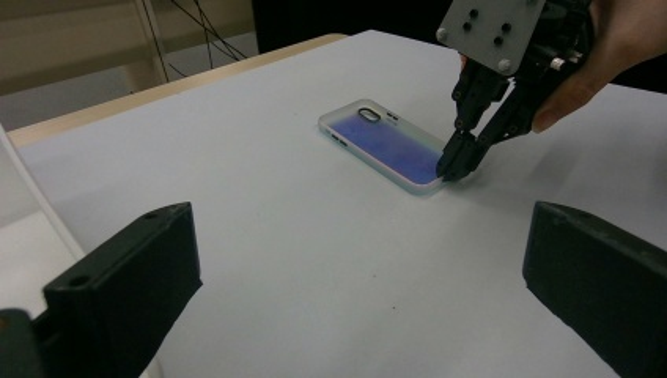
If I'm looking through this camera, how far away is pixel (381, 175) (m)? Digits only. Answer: 0.311
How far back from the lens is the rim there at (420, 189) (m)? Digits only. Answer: 0.291
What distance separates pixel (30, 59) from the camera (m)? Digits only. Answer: 1.293
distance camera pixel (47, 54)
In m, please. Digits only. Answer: 1.318
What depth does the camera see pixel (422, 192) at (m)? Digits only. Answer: 0.290
